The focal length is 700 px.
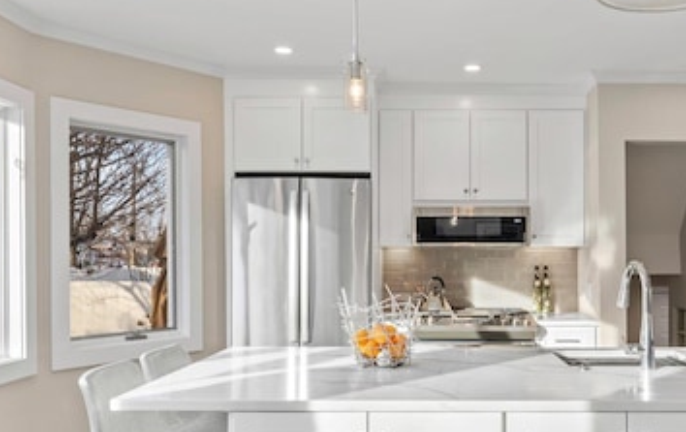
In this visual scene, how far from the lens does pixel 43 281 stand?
152 inches

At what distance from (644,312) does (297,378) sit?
1.29 metres

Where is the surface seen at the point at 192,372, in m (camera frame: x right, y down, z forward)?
(-0.53, 0.57, 2.60)

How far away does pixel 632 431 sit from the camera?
1.94m

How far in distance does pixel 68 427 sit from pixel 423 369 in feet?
7.59

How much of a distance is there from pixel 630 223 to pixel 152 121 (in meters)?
3.86

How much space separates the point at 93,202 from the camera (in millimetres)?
4222

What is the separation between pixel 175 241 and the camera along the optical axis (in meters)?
4.52

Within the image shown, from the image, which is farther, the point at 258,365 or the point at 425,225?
the point at 425,225

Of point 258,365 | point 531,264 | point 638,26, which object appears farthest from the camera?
point 531,264

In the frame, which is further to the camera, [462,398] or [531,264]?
[531,264]

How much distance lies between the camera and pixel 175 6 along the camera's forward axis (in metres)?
3.60

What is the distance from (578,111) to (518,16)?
5.07 ft

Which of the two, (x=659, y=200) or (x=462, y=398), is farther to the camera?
(x=659, y=200)

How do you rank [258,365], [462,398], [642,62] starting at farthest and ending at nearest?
[642,62] > [258,365] > [462,398]

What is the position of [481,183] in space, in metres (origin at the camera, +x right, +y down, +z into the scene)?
(0.98, -0.23, 4.89)

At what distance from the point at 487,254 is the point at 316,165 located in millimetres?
1507

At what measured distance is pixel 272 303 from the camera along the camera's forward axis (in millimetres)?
4403

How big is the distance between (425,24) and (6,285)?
8.11ft

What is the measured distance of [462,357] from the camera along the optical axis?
109 inches

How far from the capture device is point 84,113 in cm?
407

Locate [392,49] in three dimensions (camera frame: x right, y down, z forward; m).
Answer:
(0.30, -0.97, 4.18)

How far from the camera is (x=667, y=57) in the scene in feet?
13.4
